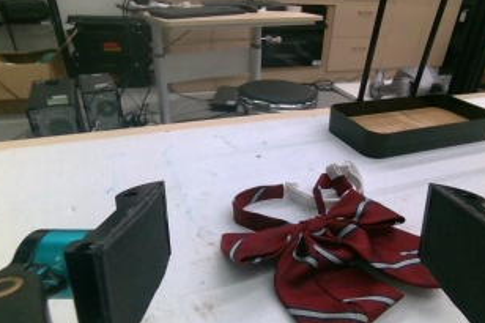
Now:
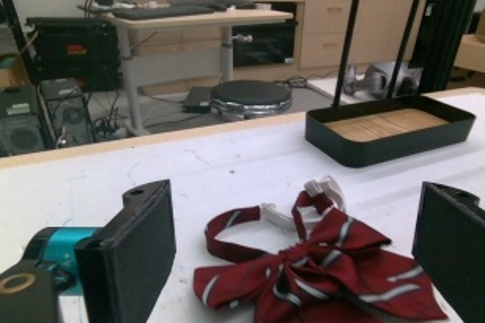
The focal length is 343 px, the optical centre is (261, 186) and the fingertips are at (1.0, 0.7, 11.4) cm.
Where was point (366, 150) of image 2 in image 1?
[387, 142]
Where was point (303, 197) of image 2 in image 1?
[323, 179]
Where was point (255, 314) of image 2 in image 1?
[276, 273]
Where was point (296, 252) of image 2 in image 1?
[315, 223]
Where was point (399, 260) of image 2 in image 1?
[410, 238]
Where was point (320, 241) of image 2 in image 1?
[338, 216]
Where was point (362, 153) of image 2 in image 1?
[384, 145]
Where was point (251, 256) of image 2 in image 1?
[273, 224]
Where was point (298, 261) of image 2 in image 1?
[317, 231]
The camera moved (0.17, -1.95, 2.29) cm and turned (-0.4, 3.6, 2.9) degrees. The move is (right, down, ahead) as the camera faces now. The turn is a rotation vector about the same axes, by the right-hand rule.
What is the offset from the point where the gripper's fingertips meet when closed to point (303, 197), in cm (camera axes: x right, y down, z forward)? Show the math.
Match in image 1: (323, 179)
Lens distortion: small
Corrected for the turn = (323, 179) rotated by (0.4, -3.6, -2.9) degrees = (300, 174)
Shift in y = 174 - 197 = -23 px
Pixels from centre = 174 - 186 = -12 px
Depth = (focal length * move down - pixels from centre * move ahead) / shift = (343 * (-1.95) - (-12) * 2.29) / (-23) = (-668.85 - (-27.48)) / (-23) = -641.37 / (-23) = 27.9 cm
Right of the camera = (x - centre x) * depth / focal length = (303 - 261) * 27.9 / 343 = 3.4 cm
Down from the camera = (y - centre y) * depth / focal length = (197 - 186) * 27.9 / 343 = 0.9 cm
From the fingertips = (right, down, depth) - fingertips = (3.4, 0.9, 27.9) - (1.0, 0.7, 11.4) = (2.4, 0.2, 16.5) cm
Is that point where the fingertips would close? no
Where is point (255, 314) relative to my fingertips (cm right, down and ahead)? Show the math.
Match in image 1: (276, 273)
Lens distortion: small
Corrected for the turn = (276, 273) rotated by (0.4, -3.6, -2.9) degrees = (259, 270)
Shift in y = 270 - 314 = -44 px
Pixels from centre = 270 - 186 = 84 px
Depth = (focal length * move down - pixels from centre * move ahead) / shift = (343 * (-1.95) - 84 * 2.29) / (-44) = (-668.85 - 192.36) / (-44) = -861.21 / (-44) = 19.6 cm
Right of the camera = (x - centre x) * depth / focal length = (255 - 261) * 19.6 / 343 = -0.3 cm
Down from the camera = (y - centre y) * depth / focal length = (314 - 186) * 19.6 / 343 = 7.3 cm
From the fingertips = (right, down, depth) - fingertips = (-0.3, 7.3, 19.6) - (1.0, 0.7, 11.4) = (-1.3, 6.6, 8.2) cm
Is that point where the fingertips would close? no
